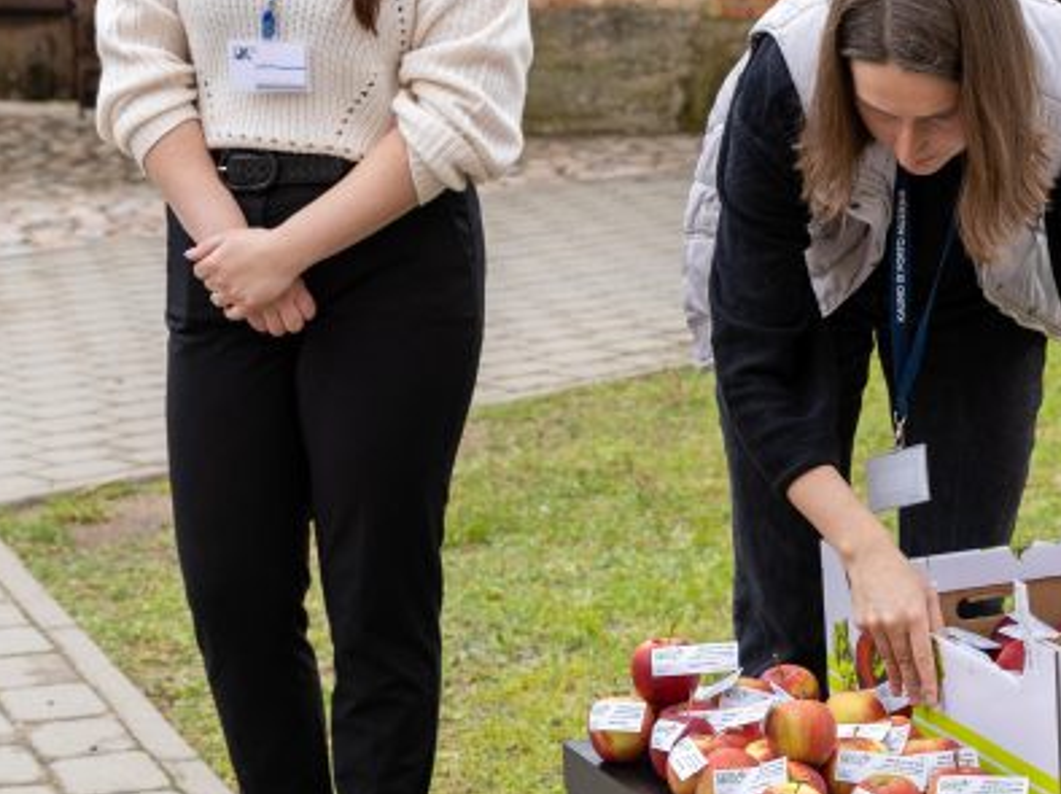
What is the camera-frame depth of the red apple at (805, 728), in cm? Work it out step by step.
Edges: (763, 731), (838, 731)
Actual span across the view ≈ 8.3 cm
Apparent span = 838 - 763 = 75 px
Focal length ≈ 2830 px
Distance = focal length * actual span / apparent span = 2830 * 8.3 / 75 = 313.2 cm
